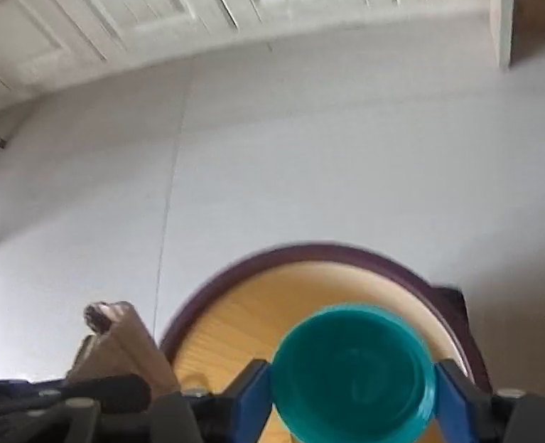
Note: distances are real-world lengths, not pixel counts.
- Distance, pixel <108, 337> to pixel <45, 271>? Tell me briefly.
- Straight-line distance, pixel <108, 337> to pixel <45, 271>: 102.6 cm.
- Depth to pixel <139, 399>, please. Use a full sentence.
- From the viewpoint of this photo, pixel <139, 399> is 19.5 cm away.
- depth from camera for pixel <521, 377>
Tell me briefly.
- The range from the camera to pixel <521, 377> is 71.9 cm.
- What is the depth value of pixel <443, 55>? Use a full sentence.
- The estimated depth of pixel <443, 55> from the camera is 97.6 cm.
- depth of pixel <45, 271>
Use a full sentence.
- Relative to the camera, pixel <45, 271> sits at a depth of 111.6 cm.
